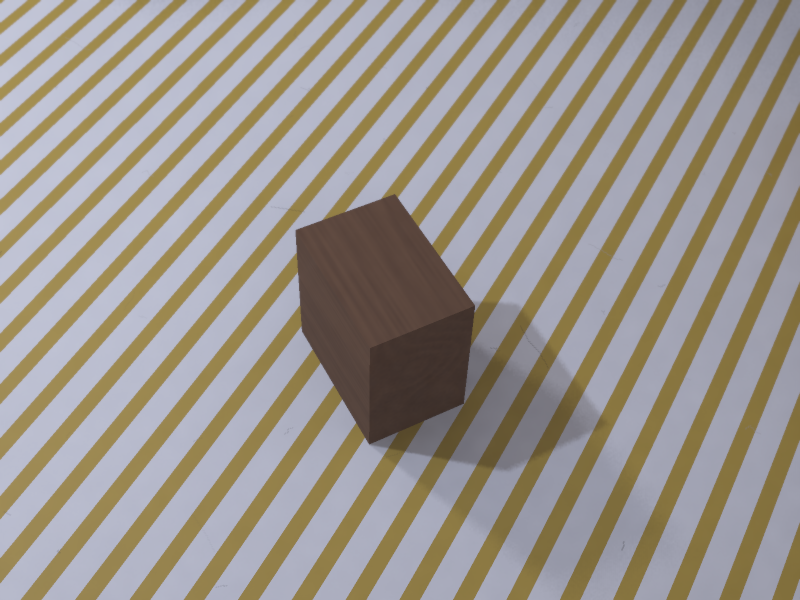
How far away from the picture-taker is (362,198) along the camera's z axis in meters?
0.370

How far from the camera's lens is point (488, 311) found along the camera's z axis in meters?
0.343

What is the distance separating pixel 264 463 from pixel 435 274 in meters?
0.067

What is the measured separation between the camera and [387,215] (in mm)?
308

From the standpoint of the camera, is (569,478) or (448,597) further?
(569,478)

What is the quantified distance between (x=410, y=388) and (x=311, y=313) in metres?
0.036

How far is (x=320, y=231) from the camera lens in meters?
0.304

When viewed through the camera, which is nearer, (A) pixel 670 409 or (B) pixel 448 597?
(B) pixel 448 597

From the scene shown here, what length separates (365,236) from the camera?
0.303 m

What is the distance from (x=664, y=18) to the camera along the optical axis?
1.413ft

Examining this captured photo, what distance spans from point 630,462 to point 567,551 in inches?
1.26

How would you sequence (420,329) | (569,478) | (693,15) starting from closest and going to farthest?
1. (420,329)
2. (569,478)
3. (693,15)

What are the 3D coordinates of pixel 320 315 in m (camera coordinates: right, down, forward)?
(-0.021, 0.004, 0.311)

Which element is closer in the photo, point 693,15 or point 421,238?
point 421,238

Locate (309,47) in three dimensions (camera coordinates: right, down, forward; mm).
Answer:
(-32, -88, 416)

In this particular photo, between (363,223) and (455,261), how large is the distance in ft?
0.184

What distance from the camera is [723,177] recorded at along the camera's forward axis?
0.380 meters

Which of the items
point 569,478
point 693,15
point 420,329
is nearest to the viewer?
point 420,329

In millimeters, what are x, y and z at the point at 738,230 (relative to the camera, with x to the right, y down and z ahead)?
(104, -21, 365)

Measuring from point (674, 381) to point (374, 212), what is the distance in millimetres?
96

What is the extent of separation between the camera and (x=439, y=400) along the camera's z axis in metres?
0.315

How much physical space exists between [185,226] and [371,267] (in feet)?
0.289

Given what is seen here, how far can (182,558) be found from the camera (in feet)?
0.956
